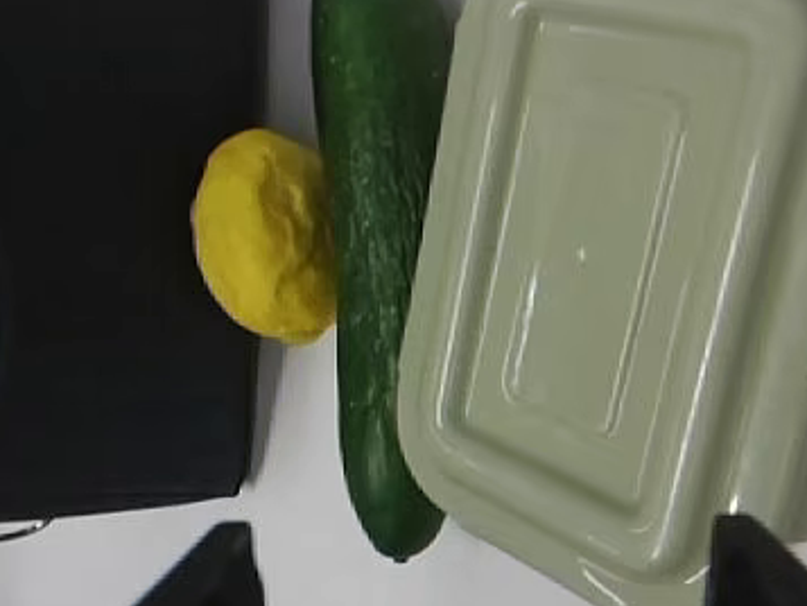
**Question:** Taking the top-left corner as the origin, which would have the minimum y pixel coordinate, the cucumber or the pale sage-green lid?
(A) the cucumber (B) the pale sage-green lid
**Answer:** (A)

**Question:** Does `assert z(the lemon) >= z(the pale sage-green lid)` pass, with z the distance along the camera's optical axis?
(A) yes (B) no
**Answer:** (A)

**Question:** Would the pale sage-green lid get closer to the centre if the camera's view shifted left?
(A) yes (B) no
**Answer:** (B)

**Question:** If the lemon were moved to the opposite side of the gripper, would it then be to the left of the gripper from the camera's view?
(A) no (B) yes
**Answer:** (A)

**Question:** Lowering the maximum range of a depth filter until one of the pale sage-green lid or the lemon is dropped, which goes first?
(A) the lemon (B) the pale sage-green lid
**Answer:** (A)

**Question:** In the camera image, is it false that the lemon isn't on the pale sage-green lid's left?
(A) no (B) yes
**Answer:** (B)

